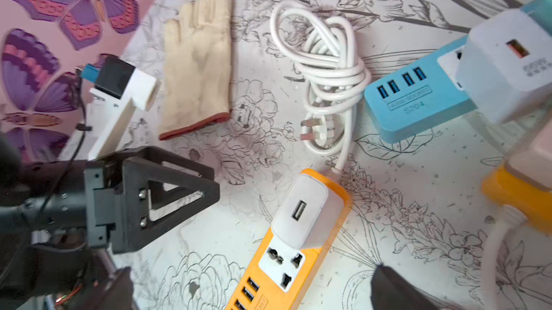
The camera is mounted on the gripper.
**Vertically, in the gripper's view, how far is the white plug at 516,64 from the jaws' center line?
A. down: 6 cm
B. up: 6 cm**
B

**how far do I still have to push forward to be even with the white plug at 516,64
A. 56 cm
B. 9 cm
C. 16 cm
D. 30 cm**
B

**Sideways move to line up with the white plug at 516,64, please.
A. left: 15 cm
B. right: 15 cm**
B

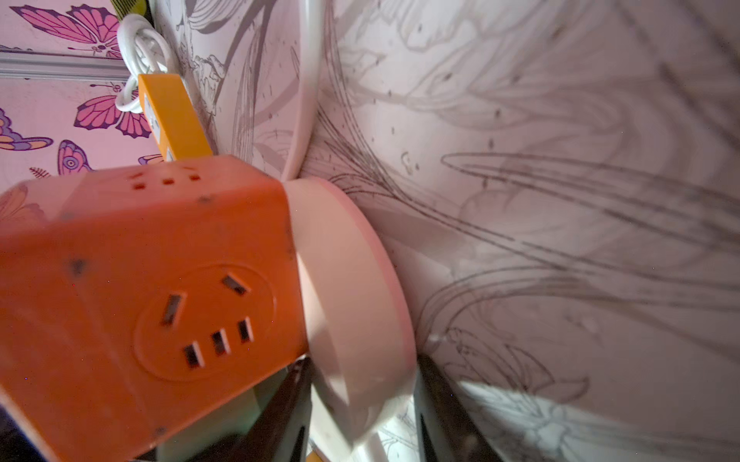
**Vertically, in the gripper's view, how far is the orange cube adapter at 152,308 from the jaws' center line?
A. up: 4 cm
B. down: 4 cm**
A

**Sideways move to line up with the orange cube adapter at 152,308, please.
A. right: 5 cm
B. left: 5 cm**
B

